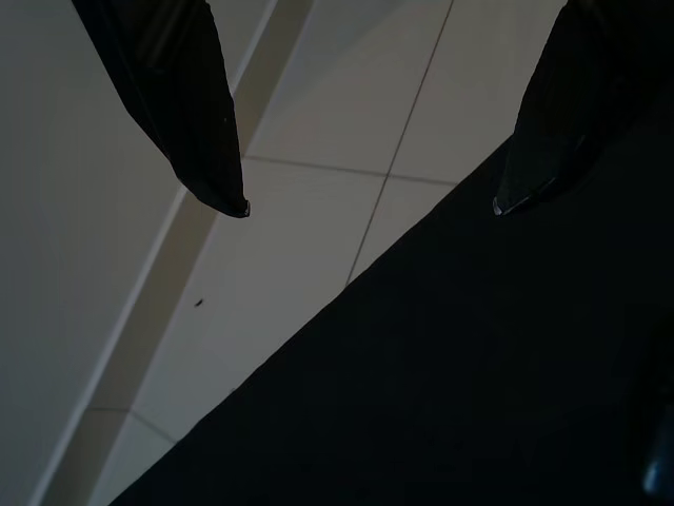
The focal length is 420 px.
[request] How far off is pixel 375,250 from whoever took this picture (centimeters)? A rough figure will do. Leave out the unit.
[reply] 82
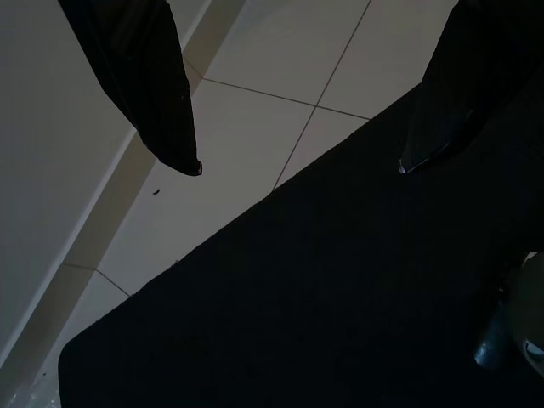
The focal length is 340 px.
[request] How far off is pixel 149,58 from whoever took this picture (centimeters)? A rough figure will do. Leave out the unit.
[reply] 7
